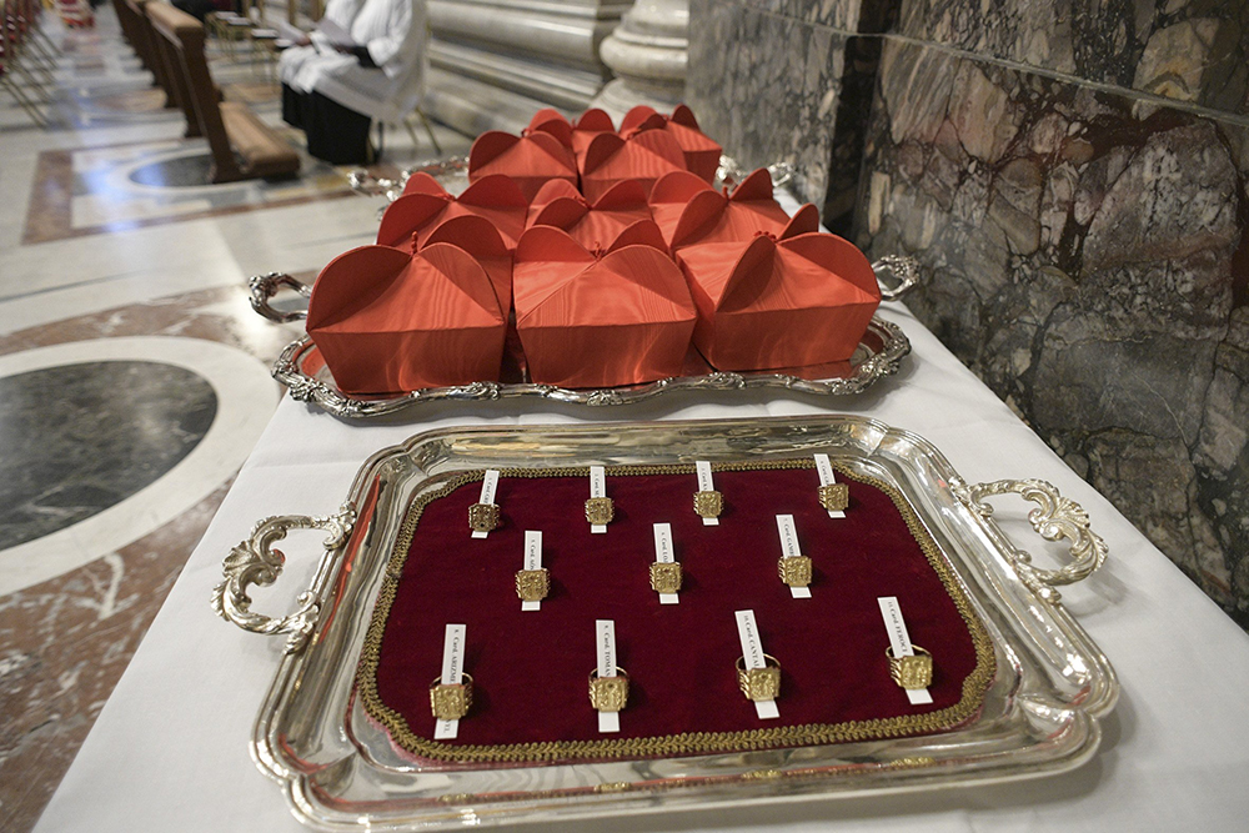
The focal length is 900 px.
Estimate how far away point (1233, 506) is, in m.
0.626
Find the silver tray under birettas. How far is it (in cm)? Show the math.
Pixel: (513, 376)
Endpoints: (254, 306), (908, 341)
Apparent size = sqrt((908 - 254)**2 + (341 - 306)**2) = 655 px
Physical size ~ 59.0 cm
Distance = focal length * physical size / apparent size = 900 * 59.0 / 655 = 81.1 cm
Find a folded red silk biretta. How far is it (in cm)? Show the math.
Pixel: (780, 301)
Endpoints: (695, 301), (879, 296)
Apparent size = sqrt((879 - 695)**2 + (301 - 296)**2) = 184 px
Physical size ~ 16.6 cm
Distance = focal length * physical size / apparent size = 900 * 16.6 / 184 = 81.2 cm
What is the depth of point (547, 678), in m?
0.526
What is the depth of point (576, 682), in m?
0.524
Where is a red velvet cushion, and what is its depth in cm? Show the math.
Pixel: (670, 635)
Endpoints: (375, 625), (969, 615)
Apparent size = sqrt((969 - 375)**2 + (625 - 615)**2) = 594 px
Physical size ~ 37.4 cm
Distance = focal length * physical size / apparent size = 900 * 37.4 / 594 = 56.7 cm
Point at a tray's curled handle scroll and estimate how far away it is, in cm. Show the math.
Pixel: (267, 572)
Endpoints: (237, 625), (344, 506)
Apparent size = sqrt((344 - 237)**2 + (625 - 506)**2) = 160 px
Physical size ~ 9.8 cm
Distance = focal length * physical size / apparent size = 900 * 9.8 / 160 = 55.1 cm
